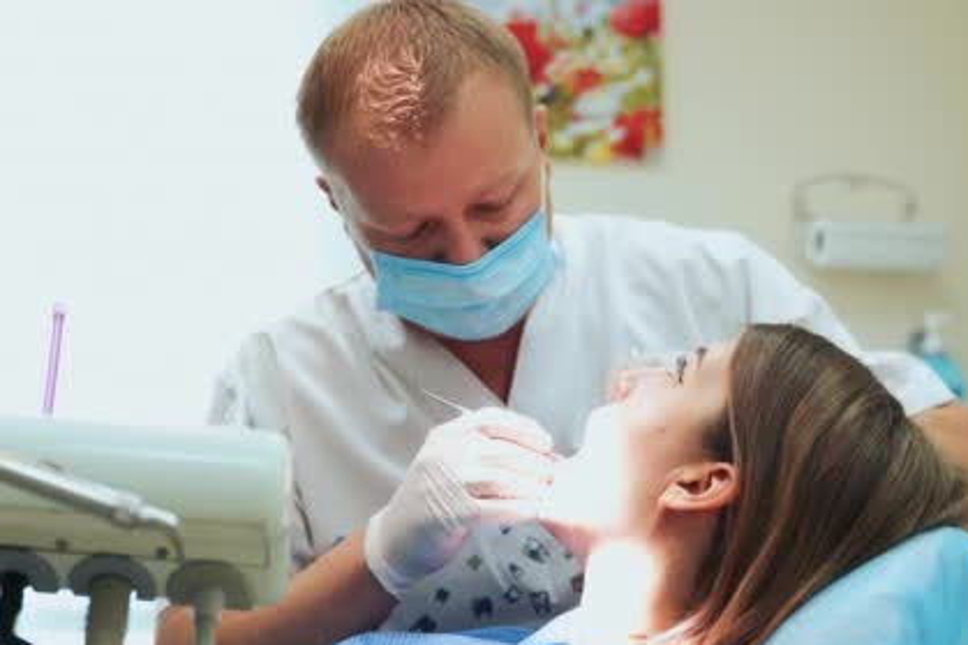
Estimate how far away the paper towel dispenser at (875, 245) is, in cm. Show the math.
Opposite edges: (802, 245), (948, 247)
Real span ≈ 29.6 cm
Span in the image = √((948 − 802)² + (247 − 245)²) = 146 px
Focal length ≈ 1640 px
Distance from the camera = focal length × real span ÷ span in the image = 1640 × 29.6 ÷ 146 = 332.5 cm
